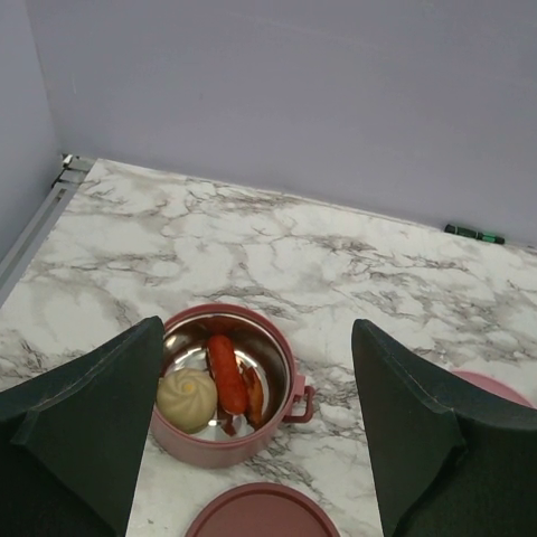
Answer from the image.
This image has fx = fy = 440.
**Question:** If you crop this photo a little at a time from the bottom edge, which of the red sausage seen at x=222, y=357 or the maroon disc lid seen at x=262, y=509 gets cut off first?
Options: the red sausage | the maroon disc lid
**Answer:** the maroon disc lid

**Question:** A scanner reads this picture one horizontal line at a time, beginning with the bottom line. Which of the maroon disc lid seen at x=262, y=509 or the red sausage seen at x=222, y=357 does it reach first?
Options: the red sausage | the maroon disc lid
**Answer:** the maroon disc lid

